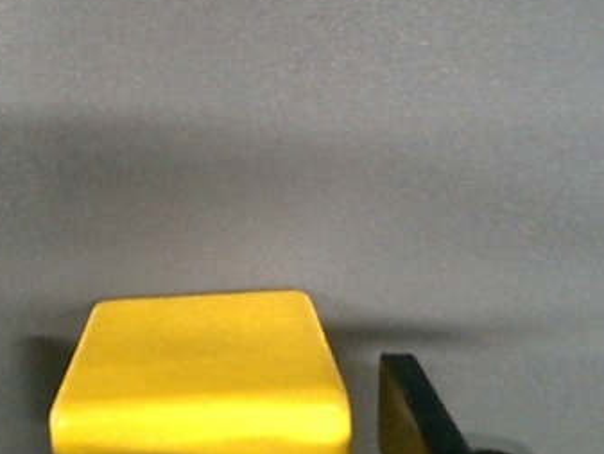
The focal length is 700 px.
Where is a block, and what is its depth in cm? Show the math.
Position in the image: (199, 413)
Edge pixels: (51, 430), (350, 425)
Apparent size = √((350 - 51)² + (430 - 425)²) = 299 px
Real size ≈ 4.9 cm
Distance = focal length × real size / apparent size = 700 × 4.9 / 299 = 11.5 cm
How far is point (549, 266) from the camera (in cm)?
16.4
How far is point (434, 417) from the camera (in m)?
0.12
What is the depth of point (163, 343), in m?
0.14
